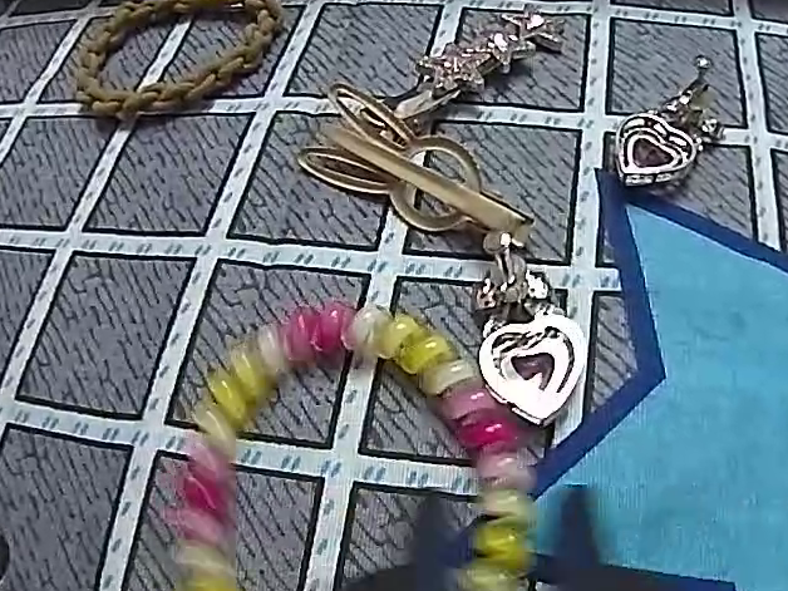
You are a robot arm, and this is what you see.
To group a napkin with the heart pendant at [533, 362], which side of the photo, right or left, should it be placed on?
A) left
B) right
B
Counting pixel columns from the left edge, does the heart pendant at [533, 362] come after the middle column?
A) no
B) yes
B
